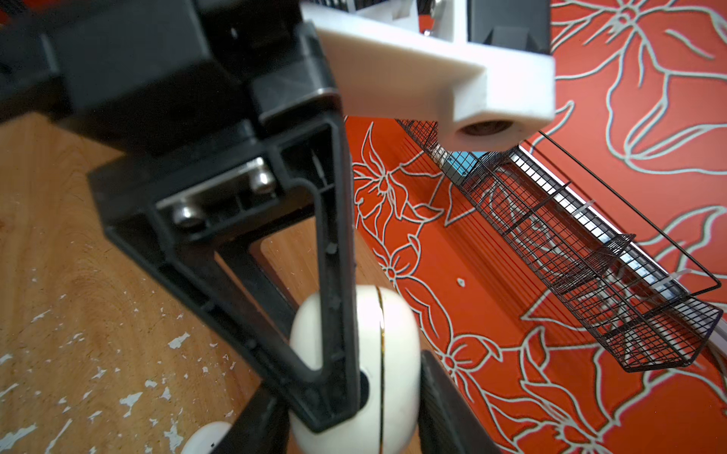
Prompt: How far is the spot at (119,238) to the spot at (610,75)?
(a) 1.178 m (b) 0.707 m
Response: (b)

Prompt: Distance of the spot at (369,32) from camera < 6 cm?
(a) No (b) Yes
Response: (a)

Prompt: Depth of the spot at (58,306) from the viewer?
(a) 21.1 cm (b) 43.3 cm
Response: (a)

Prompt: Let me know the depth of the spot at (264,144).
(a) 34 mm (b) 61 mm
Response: (b)

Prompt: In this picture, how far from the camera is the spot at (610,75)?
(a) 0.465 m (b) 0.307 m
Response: (a)

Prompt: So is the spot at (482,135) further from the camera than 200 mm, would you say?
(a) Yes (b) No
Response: (b)

